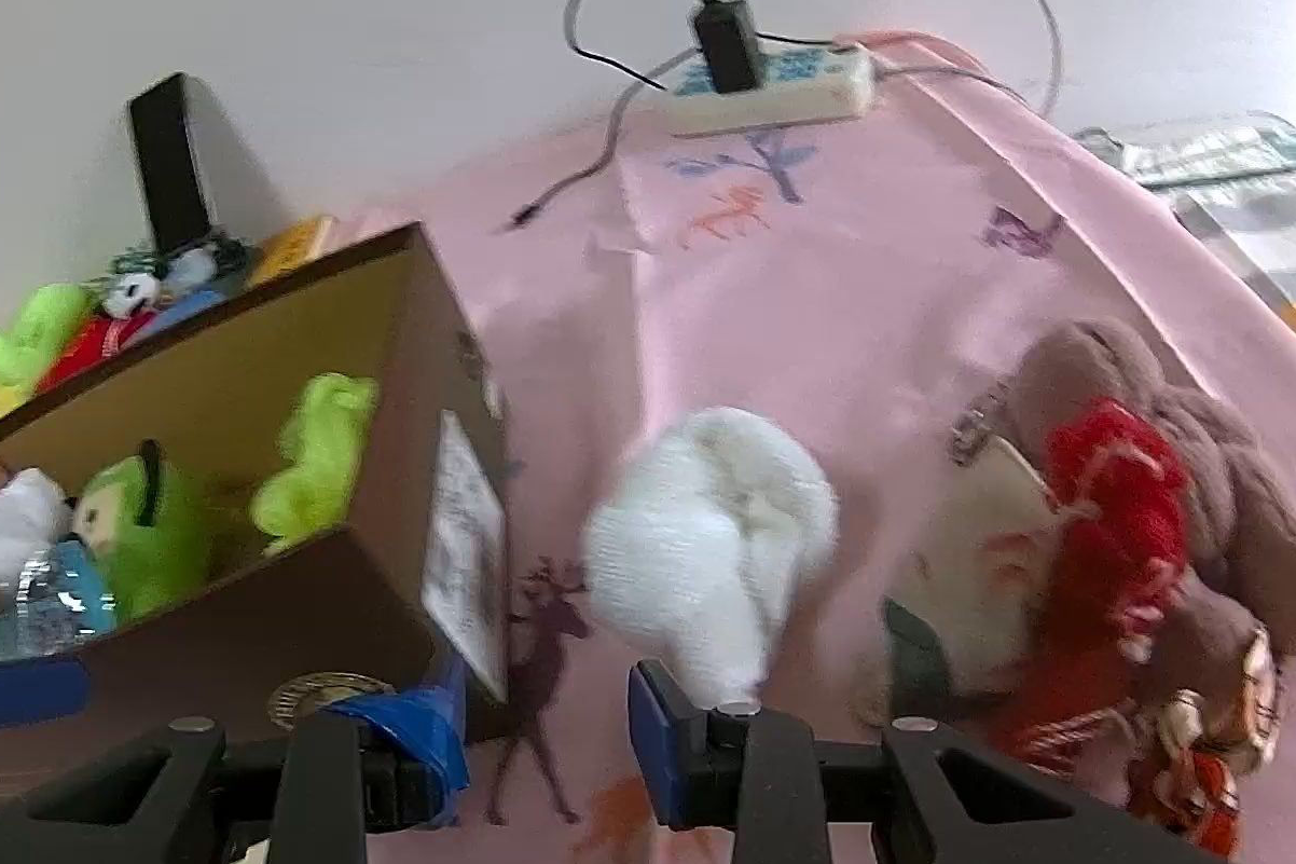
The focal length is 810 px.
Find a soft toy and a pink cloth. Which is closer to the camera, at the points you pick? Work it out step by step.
Soft toy: pixel (707, 545), depth ~ 23.7 cm
Pink cloth: pixel (858, 280), depth ~ 38.2 cm
Compare the depths: 23.7 < 38.2
Closer to the camera: soft toy
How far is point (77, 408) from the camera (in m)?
0.40
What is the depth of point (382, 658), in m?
0.23
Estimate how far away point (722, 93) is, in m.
0.55
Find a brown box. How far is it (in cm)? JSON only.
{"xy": [341, 636], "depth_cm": 22.3}
